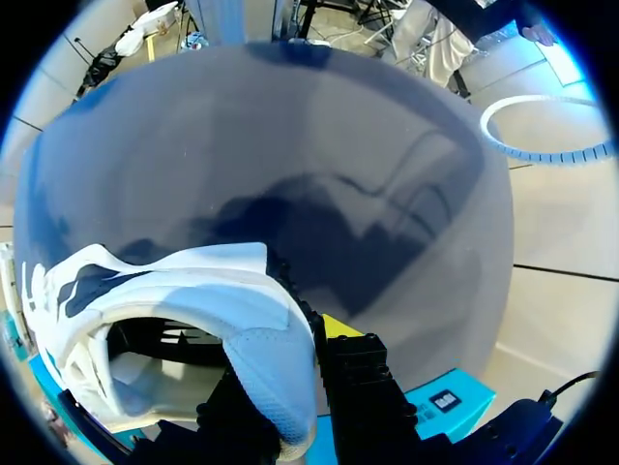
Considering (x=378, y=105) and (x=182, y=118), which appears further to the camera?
(x=378, y=105)

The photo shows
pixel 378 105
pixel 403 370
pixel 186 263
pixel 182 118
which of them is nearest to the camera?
pixel 186 263

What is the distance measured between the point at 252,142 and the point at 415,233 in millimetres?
255

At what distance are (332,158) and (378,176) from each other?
0.225 feet

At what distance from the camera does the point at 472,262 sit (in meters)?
0.303

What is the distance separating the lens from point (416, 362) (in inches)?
11.15

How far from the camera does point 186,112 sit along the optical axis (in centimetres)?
20.7

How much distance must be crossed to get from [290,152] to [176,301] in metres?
0.218

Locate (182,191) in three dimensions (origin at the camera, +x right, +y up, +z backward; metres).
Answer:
(-0.153, 0.056, -0.213)

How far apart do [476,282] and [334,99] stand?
430mm

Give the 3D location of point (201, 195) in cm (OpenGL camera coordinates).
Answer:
(-12.6, 5.0, -21.8)

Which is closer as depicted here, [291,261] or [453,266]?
[291,261]

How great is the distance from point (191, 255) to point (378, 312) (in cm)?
24.9

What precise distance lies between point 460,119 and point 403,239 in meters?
0.332

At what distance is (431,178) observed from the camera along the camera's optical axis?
27.7cm

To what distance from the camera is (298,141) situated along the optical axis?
237 mm

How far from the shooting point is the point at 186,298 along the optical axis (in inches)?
2.50

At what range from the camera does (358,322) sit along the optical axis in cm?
25.6

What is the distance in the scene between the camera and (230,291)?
72mm

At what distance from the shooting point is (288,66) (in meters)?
0.230

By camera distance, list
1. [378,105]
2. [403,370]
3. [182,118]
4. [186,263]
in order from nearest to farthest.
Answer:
[186,263] < [182,118] < [378,105] < [403,370]

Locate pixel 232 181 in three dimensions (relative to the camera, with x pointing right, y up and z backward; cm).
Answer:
(-8.8, 6.6, -22.4)
